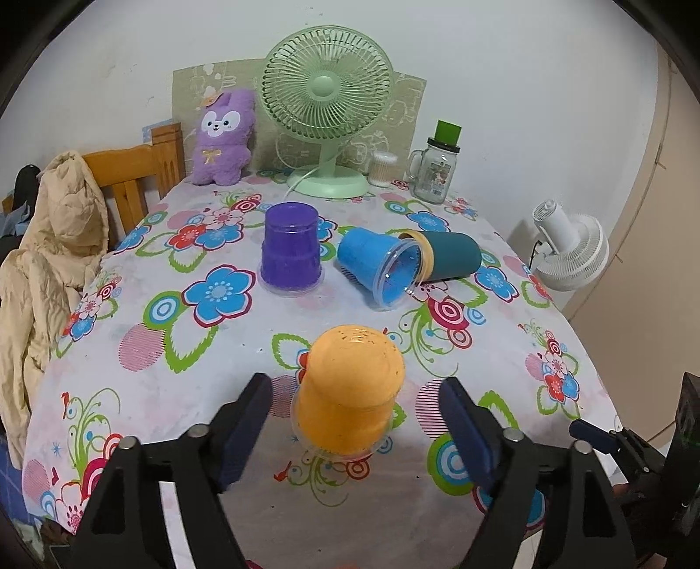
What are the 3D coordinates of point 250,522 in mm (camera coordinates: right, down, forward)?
(-68, 144, 126)

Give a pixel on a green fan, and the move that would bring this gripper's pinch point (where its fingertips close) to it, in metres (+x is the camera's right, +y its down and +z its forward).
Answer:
[325,109], offset (-0.042, -0.338, 0.204)

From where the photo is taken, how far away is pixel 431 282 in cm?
33.7

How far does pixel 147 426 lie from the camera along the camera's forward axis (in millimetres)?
153

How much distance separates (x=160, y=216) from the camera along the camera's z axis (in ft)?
1.208

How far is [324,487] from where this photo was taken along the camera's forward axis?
155mm

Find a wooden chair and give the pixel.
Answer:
(130, 174)

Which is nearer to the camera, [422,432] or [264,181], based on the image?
[422,432]

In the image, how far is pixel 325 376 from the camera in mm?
132

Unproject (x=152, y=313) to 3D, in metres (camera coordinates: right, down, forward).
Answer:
(-0.217, 0.008, 0.232)

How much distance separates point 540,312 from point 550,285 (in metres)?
0.483

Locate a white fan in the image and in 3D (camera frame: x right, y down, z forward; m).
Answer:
(569, 250), at (0.646, -0.164, 0.599)

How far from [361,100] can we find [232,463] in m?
0.458

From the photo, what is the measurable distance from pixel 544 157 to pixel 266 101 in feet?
2.621

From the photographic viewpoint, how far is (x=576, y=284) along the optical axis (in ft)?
1.879

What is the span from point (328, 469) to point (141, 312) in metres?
0.249

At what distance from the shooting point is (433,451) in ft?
0.600

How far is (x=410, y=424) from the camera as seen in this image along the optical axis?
0.199 meters

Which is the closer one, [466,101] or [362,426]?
[362,426]

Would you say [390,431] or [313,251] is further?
[313,251]

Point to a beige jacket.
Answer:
[47, 245]
